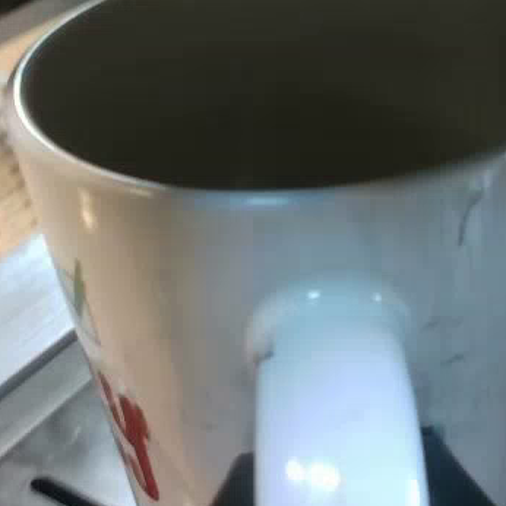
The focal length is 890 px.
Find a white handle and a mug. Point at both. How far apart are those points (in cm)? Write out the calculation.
White handle: at (338, 439), depth: about 8.7 cm
Mug: at (294, 220), depth: about 9.8 cm
Difference in the image plane: about 2.3 cm
Depth difference = 9.8 - 8.7 = 1.1 cm
Distance = sqrt(difference in the image plane^2 + depth difference^2) = sqrt(2.3^2 + 1.1^2) = 2.5 cm
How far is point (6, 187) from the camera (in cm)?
31.0
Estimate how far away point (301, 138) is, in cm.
17.4
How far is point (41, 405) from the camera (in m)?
0.22
